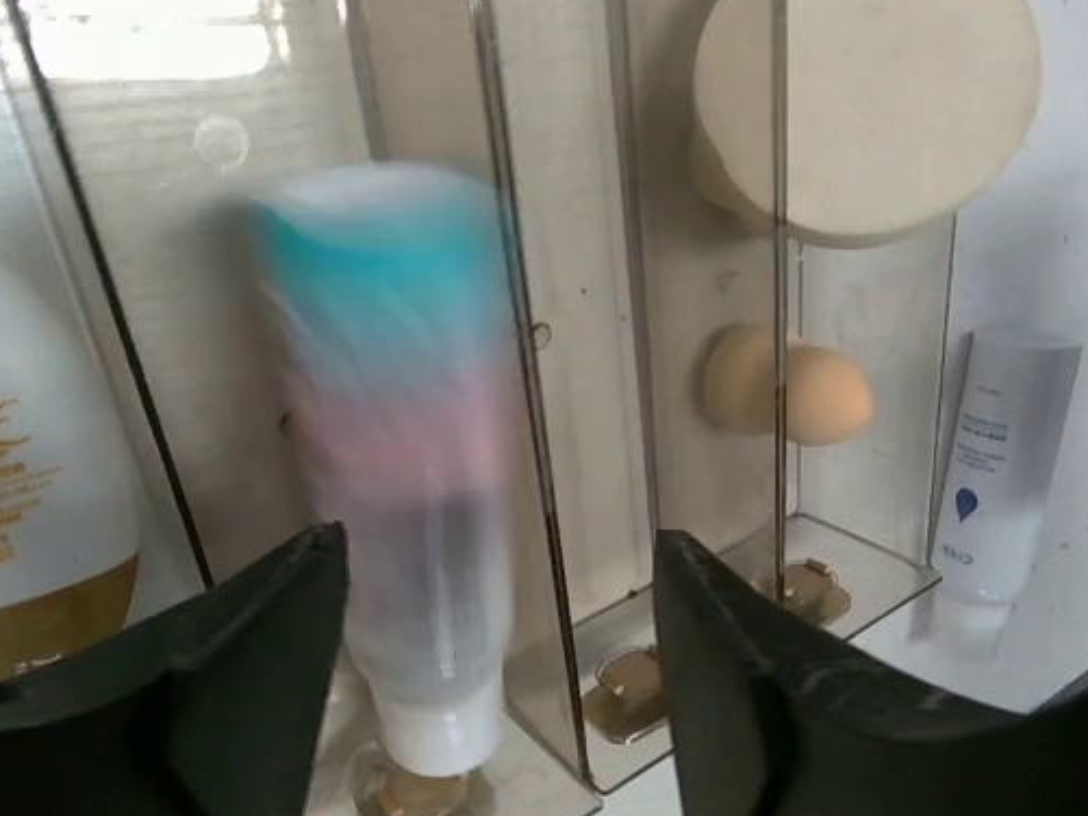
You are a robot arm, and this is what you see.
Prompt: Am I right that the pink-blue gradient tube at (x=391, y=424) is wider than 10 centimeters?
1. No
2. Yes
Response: 1

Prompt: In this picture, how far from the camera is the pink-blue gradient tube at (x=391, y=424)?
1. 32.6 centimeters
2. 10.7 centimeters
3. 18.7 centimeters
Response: 3

